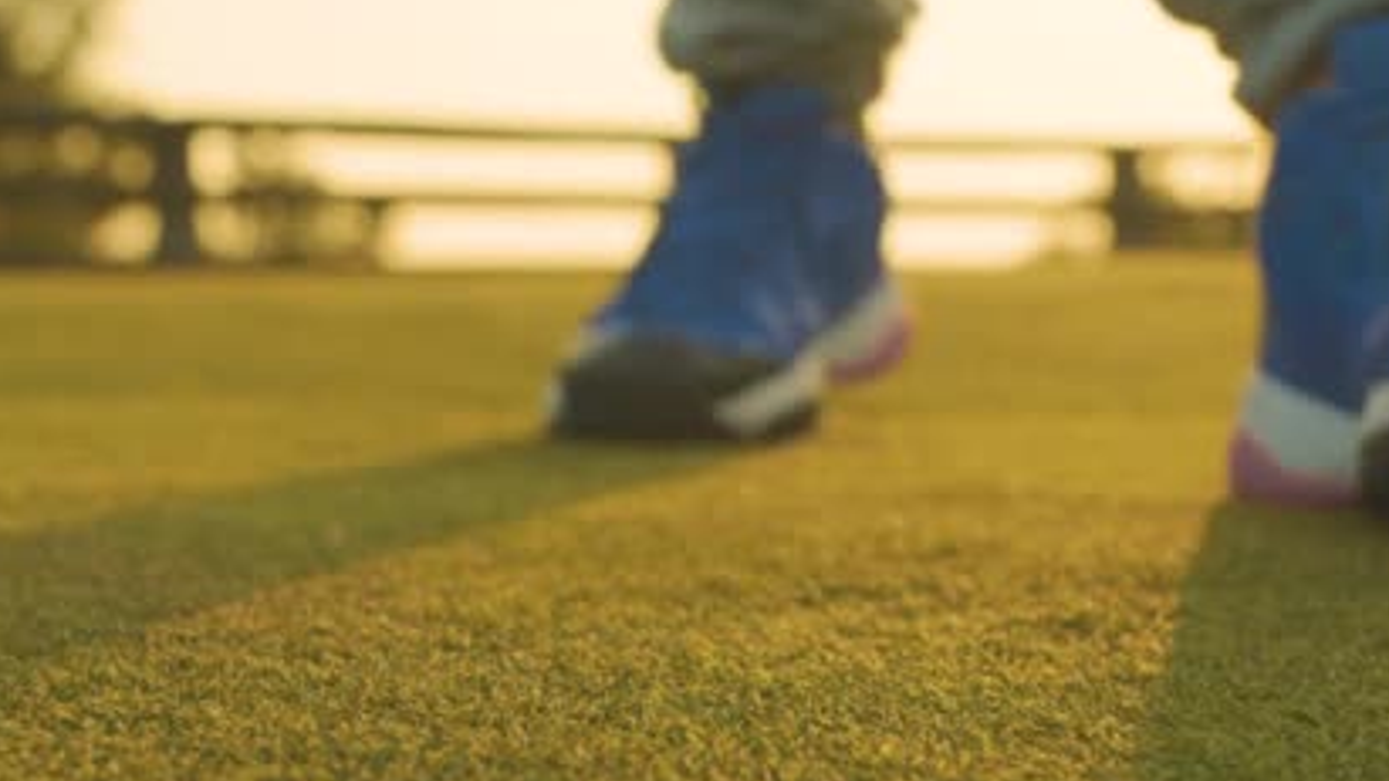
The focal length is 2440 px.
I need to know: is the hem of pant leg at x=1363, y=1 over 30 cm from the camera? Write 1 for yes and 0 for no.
1
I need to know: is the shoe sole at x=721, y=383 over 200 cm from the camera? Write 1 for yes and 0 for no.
0
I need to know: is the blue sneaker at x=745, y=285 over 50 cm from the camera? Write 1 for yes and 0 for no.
1
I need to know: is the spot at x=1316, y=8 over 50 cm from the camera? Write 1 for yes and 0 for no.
1
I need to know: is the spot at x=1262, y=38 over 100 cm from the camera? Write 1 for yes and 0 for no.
0
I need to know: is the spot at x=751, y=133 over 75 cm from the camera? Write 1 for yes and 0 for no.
1
